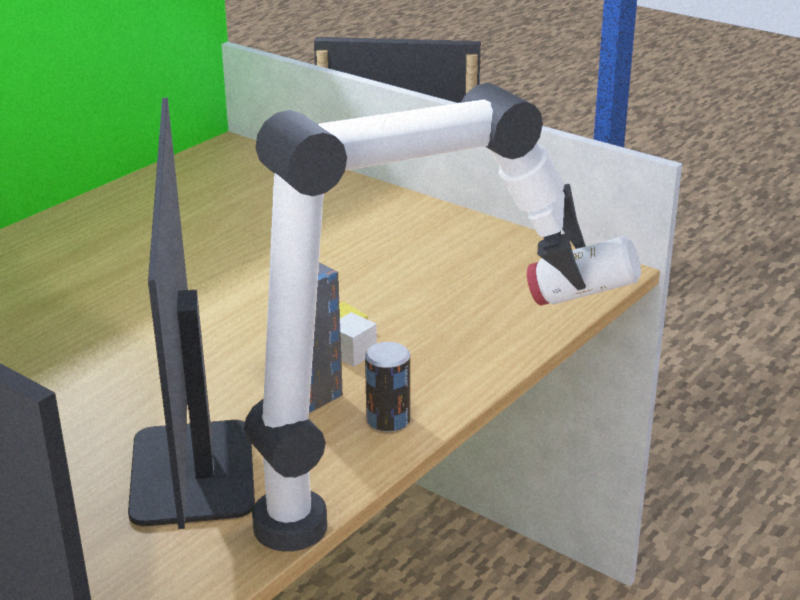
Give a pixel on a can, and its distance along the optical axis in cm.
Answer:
(387, 386), 180.3 cm

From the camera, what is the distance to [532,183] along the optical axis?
1608 mm

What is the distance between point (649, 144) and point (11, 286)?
3022 millimetres

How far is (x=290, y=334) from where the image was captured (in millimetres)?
1490

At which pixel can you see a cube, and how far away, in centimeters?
[356,338], 198.5 centimeters

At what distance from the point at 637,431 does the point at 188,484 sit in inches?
41.63

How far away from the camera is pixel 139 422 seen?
187.6 centimetres

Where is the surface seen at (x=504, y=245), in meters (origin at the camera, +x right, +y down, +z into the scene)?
(0.198, -0.103, 2.366)

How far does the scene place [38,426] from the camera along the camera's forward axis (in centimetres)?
117.5

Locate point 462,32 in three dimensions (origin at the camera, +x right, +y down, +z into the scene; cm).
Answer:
(29.5, -126.1, 590.2)

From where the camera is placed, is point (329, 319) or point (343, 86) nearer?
point (329, 319)

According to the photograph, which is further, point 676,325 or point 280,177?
point 676,325

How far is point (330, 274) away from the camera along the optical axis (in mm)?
1817

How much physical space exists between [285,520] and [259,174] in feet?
3.889

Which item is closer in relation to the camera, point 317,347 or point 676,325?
point 317,347

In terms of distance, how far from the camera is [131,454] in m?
1.807

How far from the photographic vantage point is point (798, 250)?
3.967m

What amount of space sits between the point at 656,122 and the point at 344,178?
257.3cm

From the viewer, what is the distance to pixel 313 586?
2.657 metres
